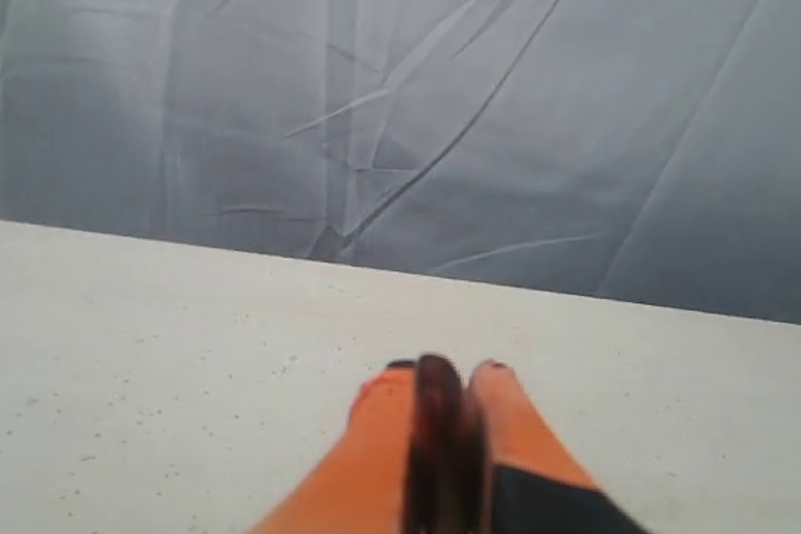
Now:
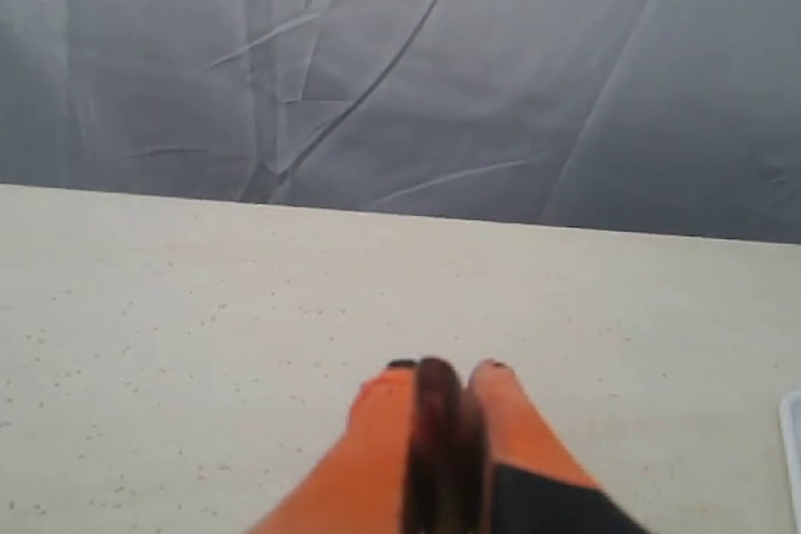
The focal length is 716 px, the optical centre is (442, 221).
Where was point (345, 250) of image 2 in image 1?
[408, 311]
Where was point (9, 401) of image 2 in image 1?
[96, 436]
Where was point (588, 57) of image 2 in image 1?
[649, 138]
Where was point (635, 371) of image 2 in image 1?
[694, 451]
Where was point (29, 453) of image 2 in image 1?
[112, 486]
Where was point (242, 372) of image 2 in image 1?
[310, 423]
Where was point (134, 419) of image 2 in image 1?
[209, 461]
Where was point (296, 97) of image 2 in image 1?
[367, 165]
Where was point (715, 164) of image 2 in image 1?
[775, 248]
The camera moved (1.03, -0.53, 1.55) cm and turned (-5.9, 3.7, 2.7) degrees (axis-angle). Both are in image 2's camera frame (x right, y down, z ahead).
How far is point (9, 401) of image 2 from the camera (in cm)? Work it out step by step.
Same point in image 1: (96, 436)
Lens distortion: small
With the camera's turn undone = (96, 436) rotated by (5.9, -3.7, -2.7) degrees = (56, 381)
Parallax in x = 56 - 9 = 47 px
Pixels from centre = 56 - 442 = -386 px
Depth = (focal length * move right - pixels from centre * move ahead) / parallax = (716 * 1.03 - (-386) * 1.55) / 47 = (737.48 - (-598.3)) / 47 = 1335.78 / 47 = 28.4 cm
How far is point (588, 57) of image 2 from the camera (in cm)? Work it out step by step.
Same point in image 1: (649, 138)
Lens distortion: small
With the camera's turn undone = (649, 138) rotated by (5.9, -3.7, -2.7) degrees = (597, 55)
Parallax in x = 597 - 588 = 9 px, too small to triangulate
Depth by eye ≈ 56.8 cm
